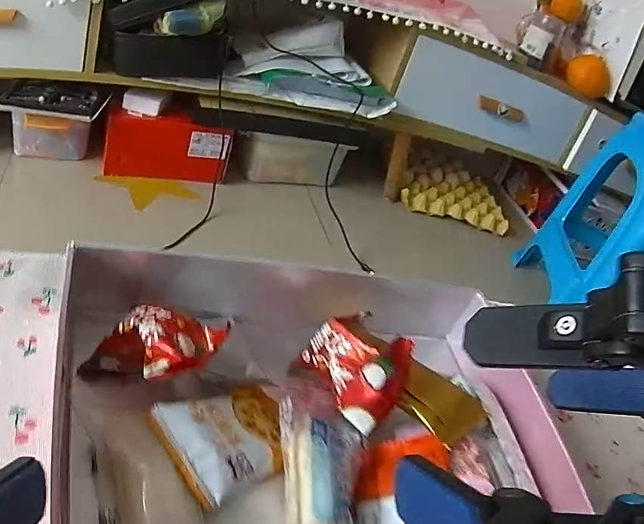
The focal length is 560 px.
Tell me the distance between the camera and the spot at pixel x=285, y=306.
31.7 cm
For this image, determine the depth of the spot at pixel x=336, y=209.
112.0 cm
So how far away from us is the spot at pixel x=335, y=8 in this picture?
92.1 cm
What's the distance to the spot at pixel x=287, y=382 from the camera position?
26.9 cm
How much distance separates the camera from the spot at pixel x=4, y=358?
23.9 cm
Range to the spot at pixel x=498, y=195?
147.8 cm
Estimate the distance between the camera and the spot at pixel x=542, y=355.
15.7 cm
